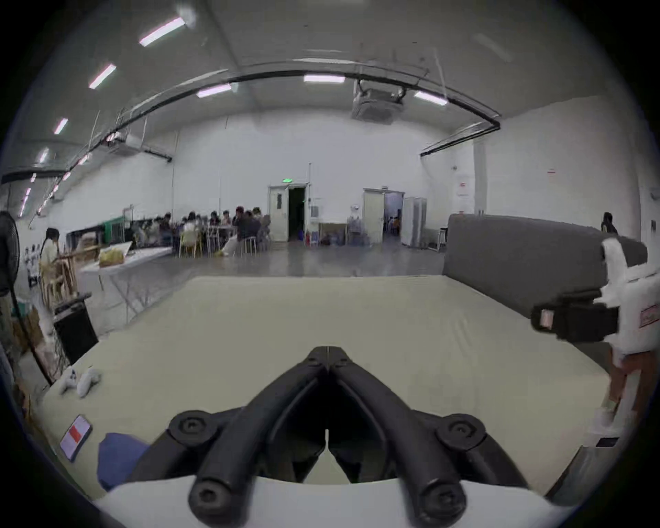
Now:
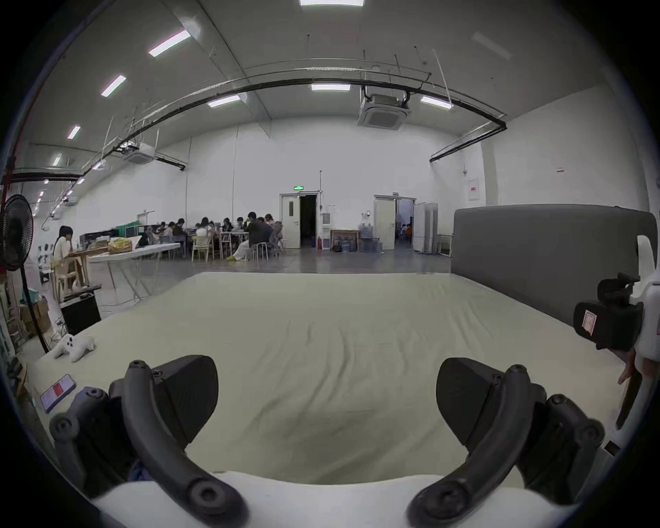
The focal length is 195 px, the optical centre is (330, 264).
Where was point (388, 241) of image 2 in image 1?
[376, 235]
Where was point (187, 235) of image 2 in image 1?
[174, 231]
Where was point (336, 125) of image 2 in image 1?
[326, 117]
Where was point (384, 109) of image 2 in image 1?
[378, 104]
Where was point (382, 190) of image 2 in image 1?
[372, 184]
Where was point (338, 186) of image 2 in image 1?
[327, 179]
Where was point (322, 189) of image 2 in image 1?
[311, 181]
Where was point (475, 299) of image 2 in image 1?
[469, 308]
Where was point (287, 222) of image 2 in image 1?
[275, 215]
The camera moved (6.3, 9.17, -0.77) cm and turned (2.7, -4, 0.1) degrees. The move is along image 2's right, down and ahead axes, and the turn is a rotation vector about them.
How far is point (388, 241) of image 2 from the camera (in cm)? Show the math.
Match in image 1: (376, 235)
Lens distortion: small
With the camera's turn undone = (376, 235) rotated by (-2.7, 4, -0.1) degrees = (390, 244)
Disparity in y = 244 − 241 = 3 px, too small to triangulate
Depth by eye ≈ 741.0 cm
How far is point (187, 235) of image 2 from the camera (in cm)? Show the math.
Match in image 1: (174, 231)
Lens distortion: too large to triangulate
Depth by eye ≈ 465.3 cm
